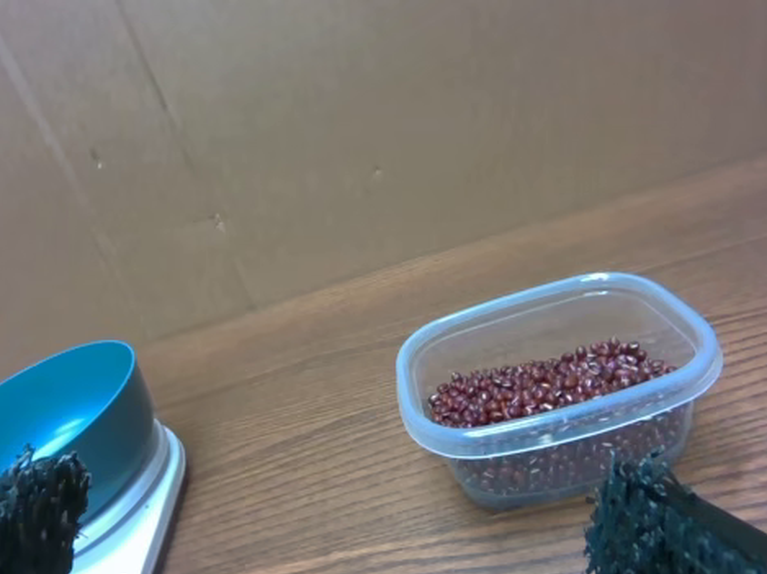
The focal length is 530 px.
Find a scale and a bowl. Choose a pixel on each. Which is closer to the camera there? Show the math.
Scale: pixel (118, 545), depth ≈ 33.8 cm
Bowl: pixel (525, 460), depth ≈ 26.0 cm
Depths: 26.0 < 33.8
Closer to the camera: bowl
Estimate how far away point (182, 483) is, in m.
0.409
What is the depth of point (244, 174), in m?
0.592
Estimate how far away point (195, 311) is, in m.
0.661
